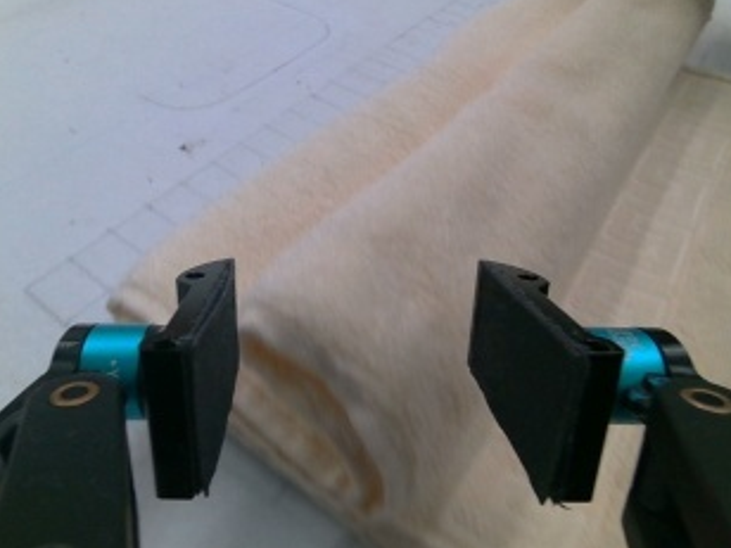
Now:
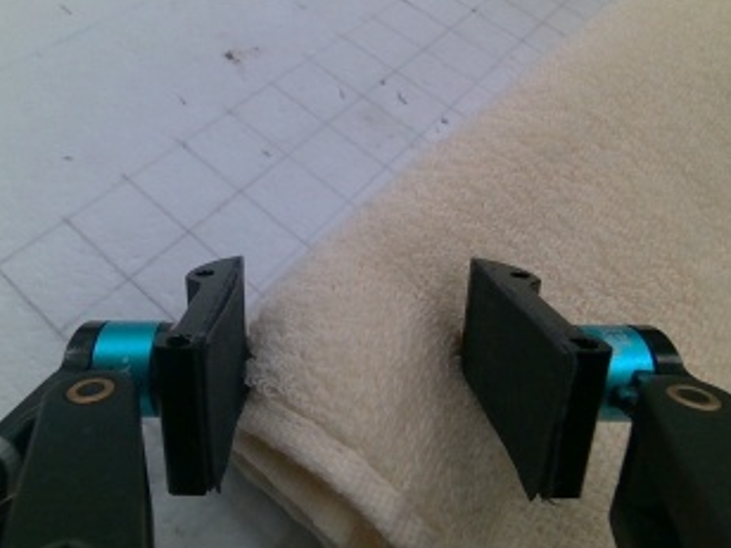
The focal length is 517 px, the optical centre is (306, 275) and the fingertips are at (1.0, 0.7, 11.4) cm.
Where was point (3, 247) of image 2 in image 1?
[29, 278]
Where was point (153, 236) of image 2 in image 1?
[132, 267]
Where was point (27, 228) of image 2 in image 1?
[45, 266]
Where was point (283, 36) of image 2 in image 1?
[222, 130]
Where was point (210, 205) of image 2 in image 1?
[168, 244]
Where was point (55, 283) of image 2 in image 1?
[65, 298]
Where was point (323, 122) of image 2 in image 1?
[248, 183]
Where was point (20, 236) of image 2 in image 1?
[40, 270]
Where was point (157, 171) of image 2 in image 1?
[132, 225]
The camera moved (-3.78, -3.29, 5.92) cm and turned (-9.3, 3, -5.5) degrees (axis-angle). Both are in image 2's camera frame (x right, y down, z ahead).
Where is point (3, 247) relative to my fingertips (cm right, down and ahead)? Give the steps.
Match in image 1: (29, 278)
Lens distortion: small
Corrected for the turn = (29, 278) rotated by (9.3, -3, 5.5) degrees = (-7, 163)
Parallax in y = 163 − 247 = -84 px
Pixels from centre = 163 − 275 = -112 px
Depth = (focal length × move down − pixels from centre × move ahead) ÷ parallax = (517 × (-3.29) − (-112) × 5.92) ÷ (-84) = (-1700.93 − (-663.04)) ÷ (-84) = -1037.89 ÷ (-84) = 12.4 cm
Right of the camera = (x − centre x) × depth ÷ focal length = (3 − 306) × 12.4 ÷ 517 = -7.3 cm
Down from the camera = (y − centre y) × depth ÷ focal length = (247 − 275) × 12.4 ÷ 517 = -0.7 cm
From the fingertips = (right, down, depth) − fingertips = (-7.3, -0.7, 12.4) − (1.0, 0.7, 11.4) = (-8.3, -1.4, 1.0) cm
Between the fingers? no
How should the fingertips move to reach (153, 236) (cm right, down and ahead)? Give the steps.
Match in image 1: (132, 267)
Lens distortion: small
Corrected for the turn = (132, 267) rotated by (9.3, -3, 5.5) degrees = (103, 162)
Parallax in y = 162 − 236 = -74 px
Pixels from centre = 162 − 275 = -113 px
Depth = (focal length × move down − pixels from centre × move ahead) ÷ parallax = (517 × (-3.29) − (-113) × 5.92) ÷ (-74) = (-1700.93 − (-668.96)) ÷ (-74) = -1031.97 ÷ (-74) = 13.9 cm
Right of the camera = (x − centre x) × depth ÷ focal length = (153 − 306) × 13.9 ÷ 517 = -4.1 cm
Down from the camera = (y − centre y) × depth ÷ focal length = (236 − 275) × 13.9 ÷ 517 = -1.0 cm
From the fingertips = (right, down, depth) − fingertips = (-4.1, -1.0, 13.9) − (1.0, 0.7, 11.4) = (-5.1, -1.7, 2.5) cm
Between the fingers? no
